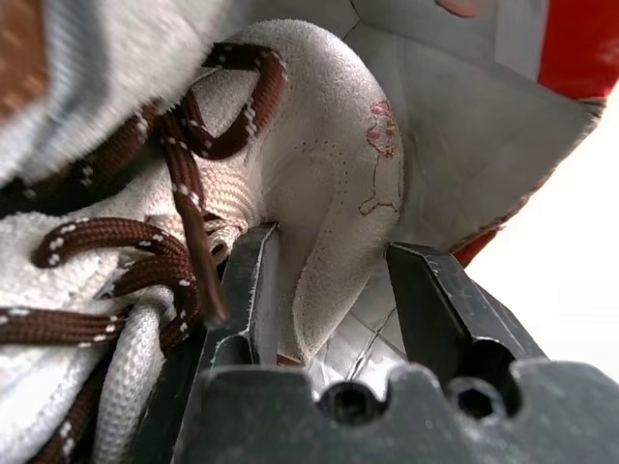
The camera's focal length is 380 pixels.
1. From this vantage point, how far off is the white shoe seen at x=329, y=145, in inches?
3.7
2. Work out how far the spot at pixel x=313, y=249 is from the camera's viewpoint. Measure in inches.
4.1
3. How far away from the viewer does the spot at pixel x=132, y=275 sit, in inches?
2.6
4. Check whether the distance from the camera to the spot at pixel x=16, y=102 is below 1 in. Return a boolean.
false
5. Report the depth value at the spot at pixel x=255, y=264. Measure in inches.
3.1
6. What distance separates the spot at pixel x=141, y=187 from the camera, in inches?
2.8
